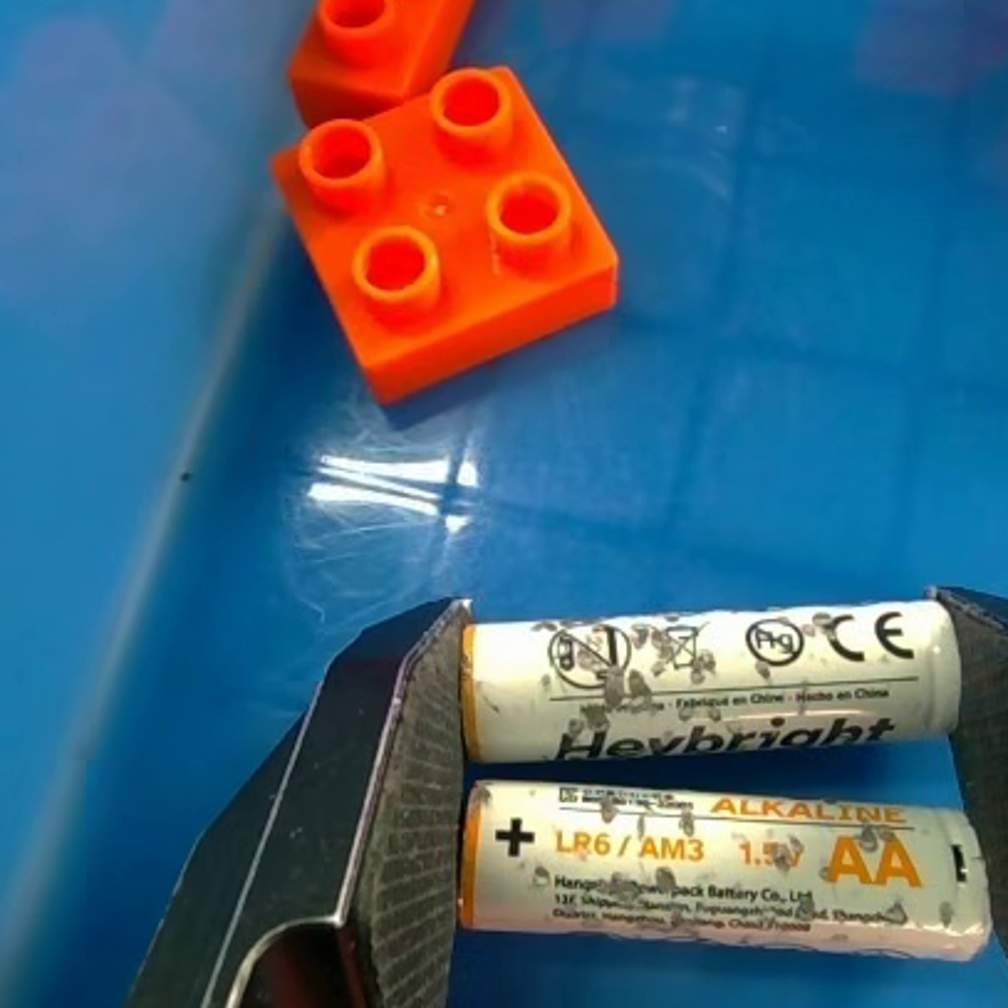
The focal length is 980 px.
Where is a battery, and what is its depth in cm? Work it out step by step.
Pixel: (806, 873)
Opposite edges: (464, 852), (985, 886)
Apparent span = √((985 - 464)² + (886 - 852)²) = 522 px
Real span ≈ 4.9 cm
Distance from the camera = focal length × real span / apparent span = 980 × 4.9 / 522 = 9.2 cm
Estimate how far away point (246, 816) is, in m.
0.068
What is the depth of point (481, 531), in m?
0.110
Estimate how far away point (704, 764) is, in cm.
10.5
